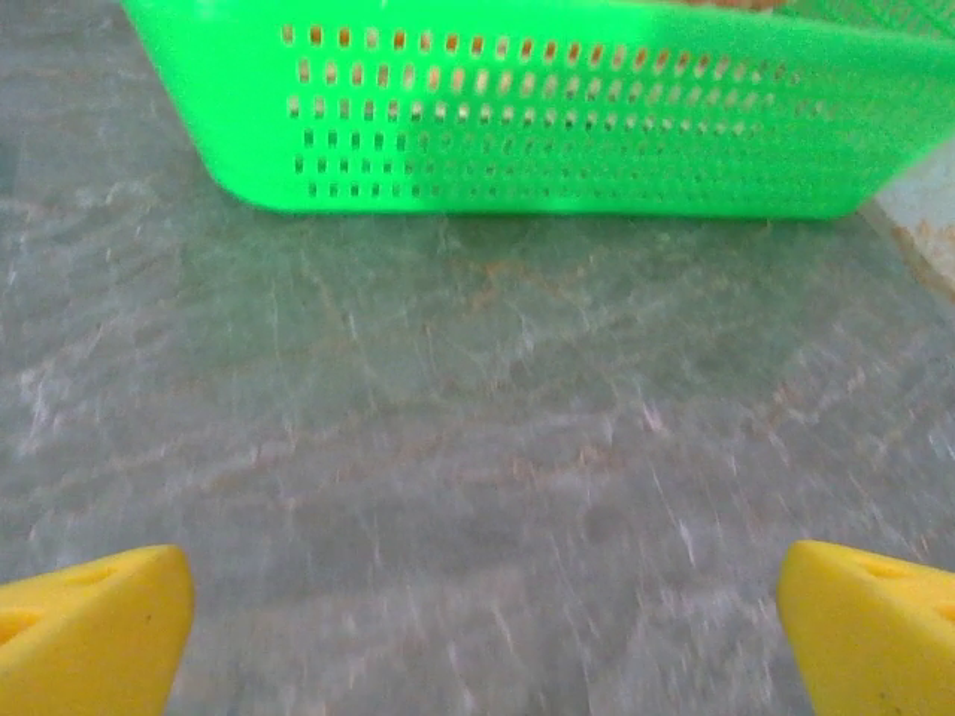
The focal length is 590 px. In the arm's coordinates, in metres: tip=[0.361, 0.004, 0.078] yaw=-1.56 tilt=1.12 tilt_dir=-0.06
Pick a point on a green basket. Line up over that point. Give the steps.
Green basket: pixel (360, 105)
Going straight down, the gripper lands at: (444, 653)
Gap right in the image ≈ -0.038 m
Gap up in the image ≈ 0.132 m
Image right, in the arm's axes = (cos(yaw), sin(yaw)) = (cos(-1.56), sin(-1.56)) = (0.011, -1.000)
Image up, in the arm's axes = (-sin(yaw), cos(yaw)) = (1.000, 0.011)
Move = gap right * image right + gap up * image up = -0.038 * (0.011, -1.000) + 0.132 * (1.000, 0.011) = (0.132, 0.039) m
Target = tip + move = (0.361, 0.004) + (0.132, 0.039) = (0.493, 0.043) m
Length of the move = sqrt(0.132^2 + 0.039^2) = 0.138 m
Lined up before moving (within 0.02 m)? 0.138 >= 0.02, so no
